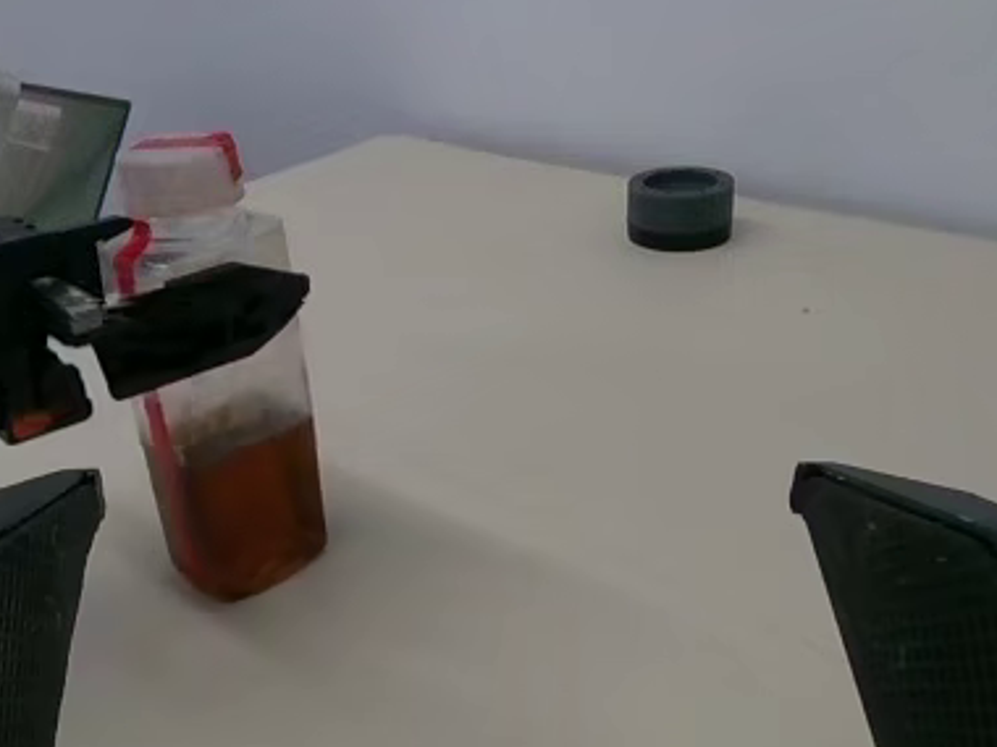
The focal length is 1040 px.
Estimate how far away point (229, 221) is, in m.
0.319
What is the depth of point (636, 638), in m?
0.329
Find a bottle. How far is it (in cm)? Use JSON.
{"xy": [229, 441], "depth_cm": 34.2}
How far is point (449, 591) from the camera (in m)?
0.359
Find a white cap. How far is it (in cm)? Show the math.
Position in the image: (177, 174)
Opposite edges: (122, 180), (240, 167)
Size in pixels = sqrt((240 - 122)**2 + (180 - 167)**2) = 119 px
Physical size ~ 3.5 cm
Depth = focal length * physical size / size in pixels = 1040 * 3.5 / 119 = 30.6 cm
